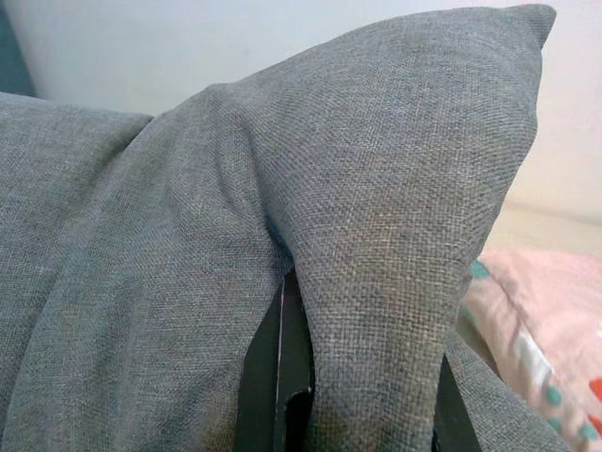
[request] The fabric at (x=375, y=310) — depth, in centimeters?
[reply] 6.8
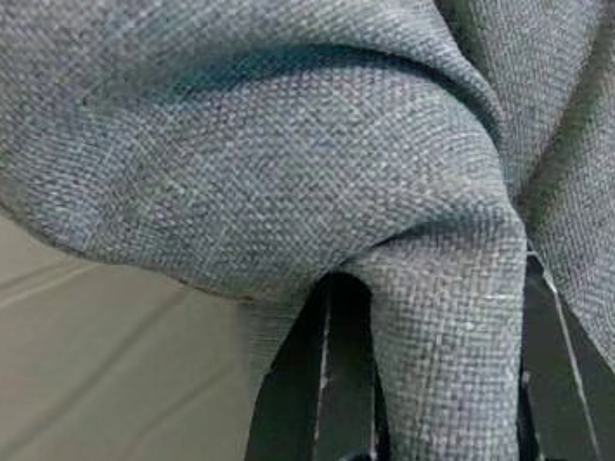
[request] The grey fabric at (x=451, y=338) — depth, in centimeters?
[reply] 6.7
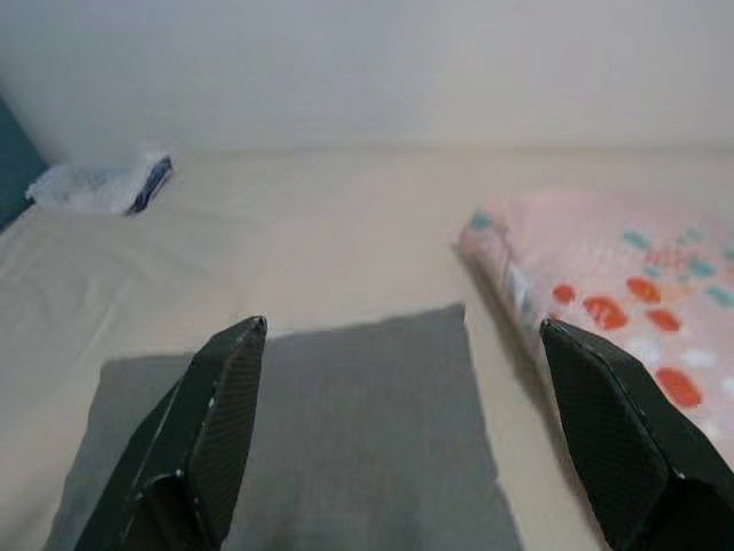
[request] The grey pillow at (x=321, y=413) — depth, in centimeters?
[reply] 39.2
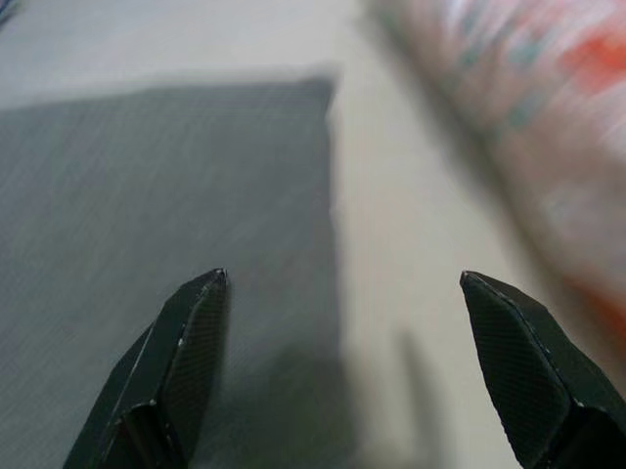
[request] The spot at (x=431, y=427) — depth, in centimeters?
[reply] 17.3
